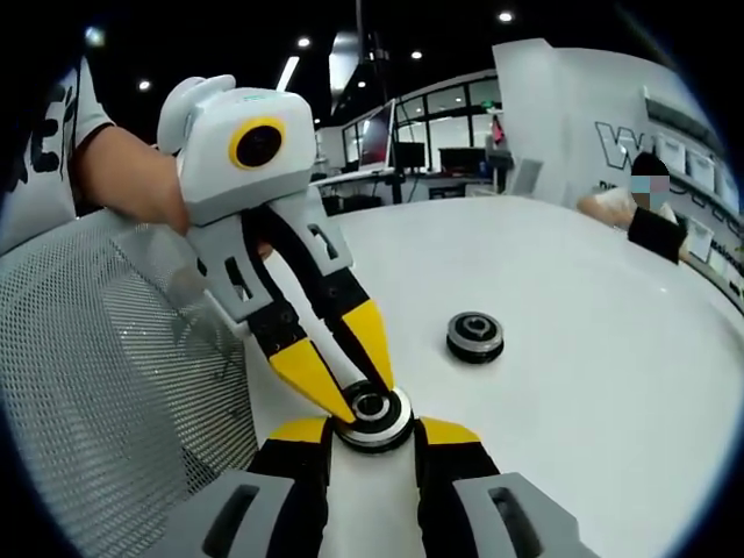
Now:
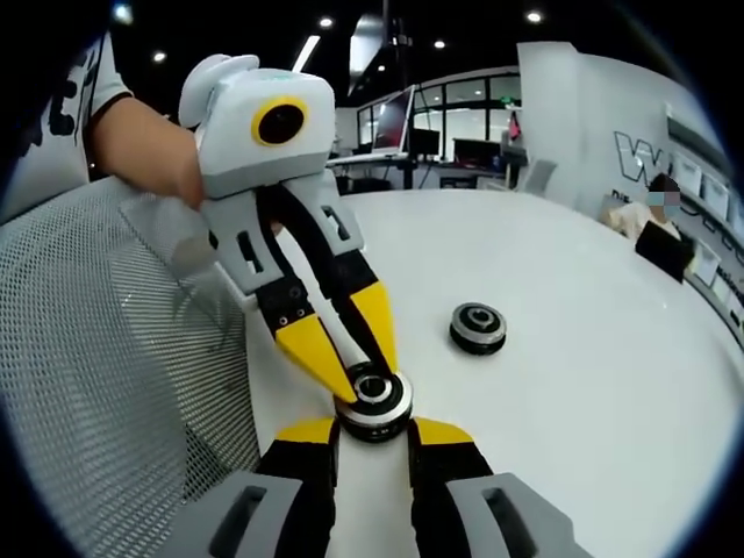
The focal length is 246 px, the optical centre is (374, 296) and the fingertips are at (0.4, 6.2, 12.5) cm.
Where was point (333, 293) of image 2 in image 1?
[325, 313]
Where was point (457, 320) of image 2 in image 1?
[453, 331]
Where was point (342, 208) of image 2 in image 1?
[329, 226]
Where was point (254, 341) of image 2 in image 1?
[253, 367]
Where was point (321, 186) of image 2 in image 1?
[306, 205]
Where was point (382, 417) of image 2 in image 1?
[382, 434]
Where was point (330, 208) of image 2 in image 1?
[317, 227]
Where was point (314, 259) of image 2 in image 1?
[305, 280]
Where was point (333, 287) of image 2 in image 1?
[325, 308]
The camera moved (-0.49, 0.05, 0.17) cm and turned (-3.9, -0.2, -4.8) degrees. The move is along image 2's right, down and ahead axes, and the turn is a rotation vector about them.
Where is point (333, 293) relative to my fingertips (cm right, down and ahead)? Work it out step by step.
Same point in image 1: (325, 313)
Lens distortion: small
Corrected for the turn = (325, 313) rotated by (3.9, 0.2, 4.8) degrees = (325, 292)
Shift in x = 325 − 333 = -8 px, too small to triangulate
Estimated depth ≈ 13.3 cm
Right of the camera = (x − centre x) × depth / focal length = (333 − 374) × 13.3 / 246 = -2.2 cm
Down from the camera = (y − centre y) × depth / focal length = (293 − 296) × 13.3 / 246 = -0.2 cm
Offset = (right, down, depth) − fingertips = (-2.2, -0.2, 13.3) − (0.4, 6.2, 12.5) = (-2.6, -6.4, 0.8) cm
If I closed now, would that point be between the fingertips? no
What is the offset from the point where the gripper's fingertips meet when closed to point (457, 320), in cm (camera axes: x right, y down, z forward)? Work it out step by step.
Same point in image 1: (453, 331)
Lens distortion: small
Corrected for the turn = (453, 331) rotated by (3.9, 0.2, 4.8) degrees = (451, 321)
Shift in x = 451 − 457 = -6 px, too small to triangulate
Estimated depth ≈ 16.7 cm
Right of the camera ≈ 5.9 cm
Down from the camera ≈ 1.7 cm
Offset = (right, down, depth) − fingertips = (5.9, 1.7, 16.7) − (0.4, 6.2, 12.5) = (5.5, -4.5, 4.2) cm
If I closed now, would that point be between the fingertips? no
